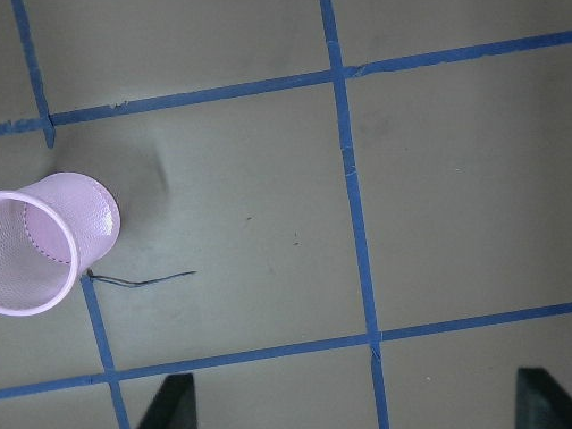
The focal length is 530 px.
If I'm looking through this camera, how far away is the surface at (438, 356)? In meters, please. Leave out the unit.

0.491

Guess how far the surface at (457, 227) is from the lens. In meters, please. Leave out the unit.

0.459

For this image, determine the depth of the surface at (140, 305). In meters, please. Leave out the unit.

0.487

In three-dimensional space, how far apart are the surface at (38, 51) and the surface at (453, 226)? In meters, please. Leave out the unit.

0.377

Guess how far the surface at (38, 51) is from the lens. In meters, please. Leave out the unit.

0.434

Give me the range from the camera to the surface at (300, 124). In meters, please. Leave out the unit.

0.441

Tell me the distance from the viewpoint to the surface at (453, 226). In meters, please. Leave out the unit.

0.459

